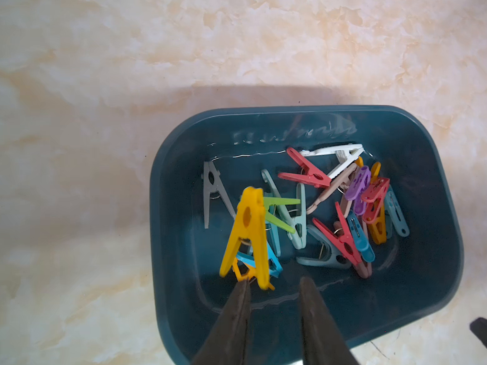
**Question:** Please state the horizontal and vertical adjustment that aligns the gripper's axis with the grey clothespin seen at column 210, row 175. [cm] Positive means right and up.
**Answer:** (-5.4, +0.4)

**Question:** Need to know: does aligning with the yellow clothespin seen at column 247, row 228 require a leftward move of the jaws? Write 1 for yes and 0 for no.
**Answer:** 1

**Question:** What's the distance to the grey clothespin seen at column 210, row 175 from the camera position? [cm]
**Answer:** 18.8

**Question:** Forward distance along the gripper's pointing direction, fingertips to the yellow clothespin seen at column 247, row 228? [cm]
**Answer:** 3.3

